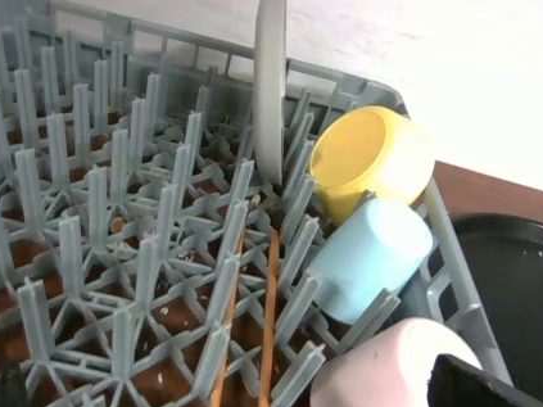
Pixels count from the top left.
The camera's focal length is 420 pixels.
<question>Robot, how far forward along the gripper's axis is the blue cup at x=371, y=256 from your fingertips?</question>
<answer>18.5 cm</answer>
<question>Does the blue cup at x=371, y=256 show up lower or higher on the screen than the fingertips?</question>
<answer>Higher</answer>
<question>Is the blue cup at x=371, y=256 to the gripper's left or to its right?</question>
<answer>Right</answer>
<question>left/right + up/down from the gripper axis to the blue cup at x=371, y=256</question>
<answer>9.8 cm right, 7.1 cm down</answer>
